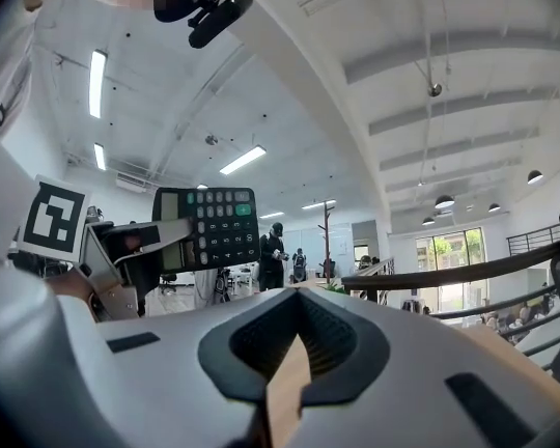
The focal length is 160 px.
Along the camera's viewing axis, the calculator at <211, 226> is 232 mm out.
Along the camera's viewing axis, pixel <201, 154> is 3877 mm out.
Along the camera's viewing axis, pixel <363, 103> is 2239 mm out.
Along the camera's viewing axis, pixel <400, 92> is 1802 mm out.
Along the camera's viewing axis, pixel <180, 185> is 5371 mm out.
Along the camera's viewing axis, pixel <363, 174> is 1833 mm out.
